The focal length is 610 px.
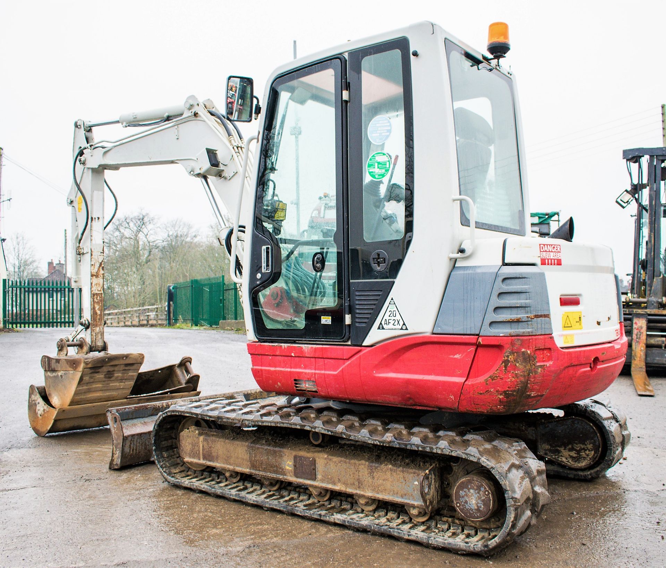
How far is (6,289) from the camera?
82.3ft

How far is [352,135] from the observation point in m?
3.82

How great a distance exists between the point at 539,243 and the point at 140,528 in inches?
115

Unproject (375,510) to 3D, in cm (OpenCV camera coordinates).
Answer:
(26, 139, 374)

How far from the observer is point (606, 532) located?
3.66 meters

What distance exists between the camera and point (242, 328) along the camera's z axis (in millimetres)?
21609

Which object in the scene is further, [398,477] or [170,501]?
[170,501]

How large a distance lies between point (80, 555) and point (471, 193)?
305 cm

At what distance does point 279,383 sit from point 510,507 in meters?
1.69

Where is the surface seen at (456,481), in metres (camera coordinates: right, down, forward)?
(0.71, 1.13, 3.50)

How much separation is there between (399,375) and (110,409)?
109 inches

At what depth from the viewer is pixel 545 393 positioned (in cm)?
335

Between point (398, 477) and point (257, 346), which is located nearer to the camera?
point (398, 477)

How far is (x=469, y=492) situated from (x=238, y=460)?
1735mm

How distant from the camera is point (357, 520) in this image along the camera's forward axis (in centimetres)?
360

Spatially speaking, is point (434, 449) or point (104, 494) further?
point (104, 494)

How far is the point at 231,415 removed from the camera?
14.0ft

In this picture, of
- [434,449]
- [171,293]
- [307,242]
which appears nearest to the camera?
[434,449]

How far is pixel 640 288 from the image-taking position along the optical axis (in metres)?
12.7

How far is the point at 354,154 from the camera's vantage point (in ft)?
12.5

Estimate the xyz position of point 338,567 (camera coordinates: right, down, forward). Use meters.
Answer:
(0.03, 1.48, 3.17)

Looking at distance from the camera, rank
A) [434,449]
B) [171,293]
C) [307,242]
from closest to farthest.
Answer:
[434,449]
[307,242]
[171,293]

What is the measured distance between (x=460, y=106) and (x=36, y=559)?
3.56m
